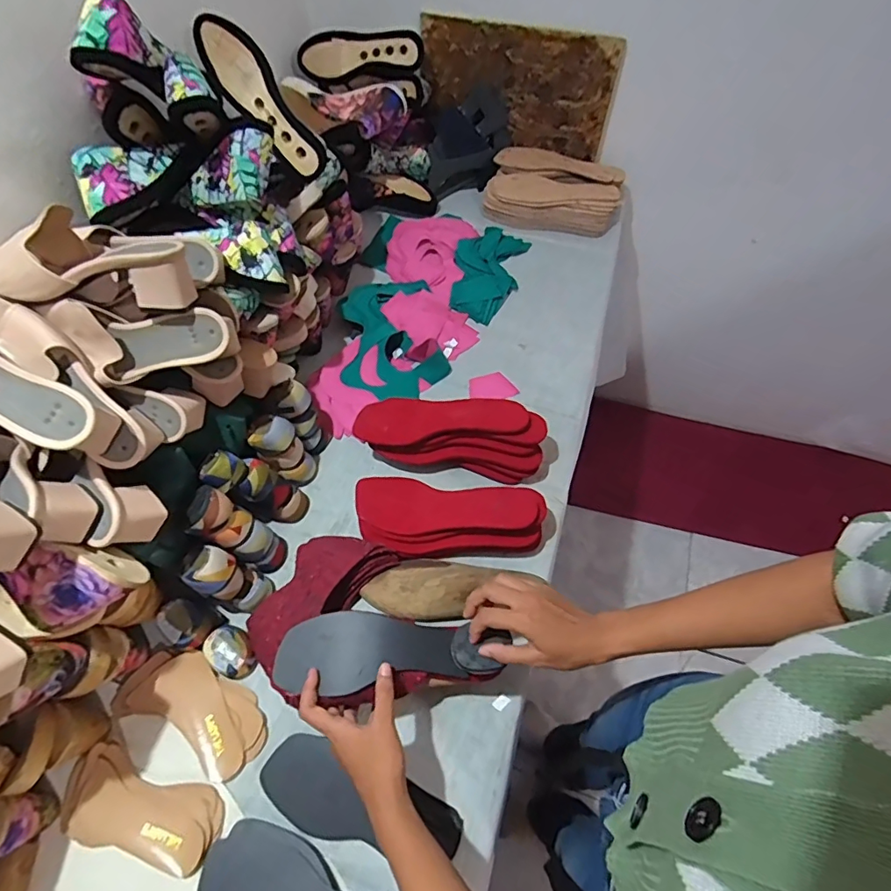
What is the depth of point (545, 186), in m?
0.991
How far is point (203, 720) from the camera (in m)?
0.603
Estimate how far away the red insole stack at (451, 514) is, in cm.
67.7
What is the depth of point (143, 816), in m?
0.547
